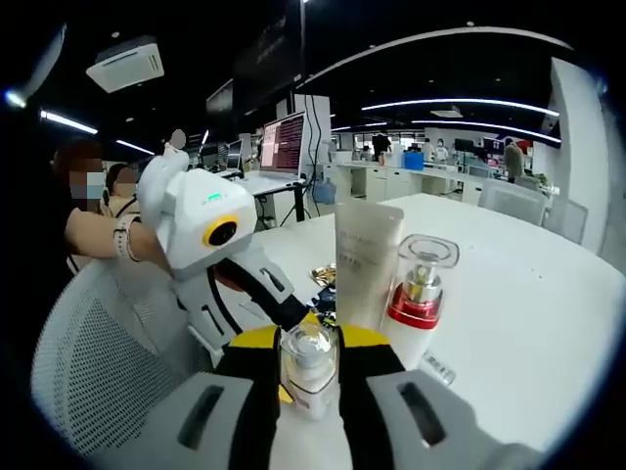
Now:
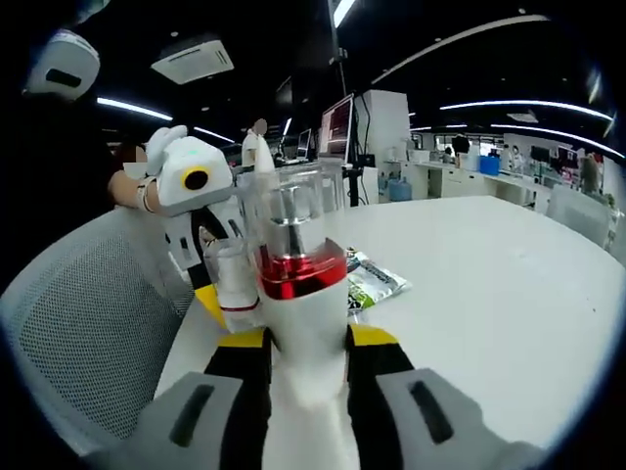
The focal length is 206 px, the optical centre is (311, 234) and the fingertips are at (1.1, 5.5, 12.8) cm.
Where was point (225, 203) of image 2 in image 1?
[247, 248]
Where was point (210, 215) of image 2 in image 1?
[234, 267]
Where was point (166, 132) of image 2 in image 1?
[164, 164]
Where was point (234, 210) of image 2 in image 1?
[260, 255]
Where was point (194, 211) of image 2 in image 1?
[212, 266]
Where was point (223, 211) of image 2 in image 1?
[248, 258]
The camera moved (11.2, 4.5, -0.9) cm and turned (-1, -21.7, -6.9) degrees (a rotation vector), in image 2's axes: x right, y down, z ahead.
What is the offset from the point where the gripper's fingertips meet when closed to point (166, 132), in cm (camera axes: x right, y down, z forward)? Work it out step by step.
In image 1: (164, 164)
Lens distortion: too large to triangulate
Depth by eye ≈ 15.9 cm
Right of the camera ≈ -15.3 cm
Down from the camera ≈ -10.8 cm
From the fingertips = (right, down, depth) - fingertips = (-15.3, -10.8, 15.9) - (1.1, 5.5, 12.8) = (-16.4, -16.3, 3.1) cm
Between the fingers? no
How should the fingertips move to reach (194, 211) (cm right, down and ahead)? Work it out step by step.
In image 1: (212, 266)
Lens distortion: too large to triangulate
Depth by eye ≈ 19.0 cm
Right of the camera ≈ -12.2 cm
Down from the camera ≈ -2.5 cm
From the fingertips = (right, down, depth) - fingertips = (-12.2, -2.5, 19.0) - (1.1, 5.5, 12.8) = (-13.3, -8.0, 6.2) cm
Between the fingers? no
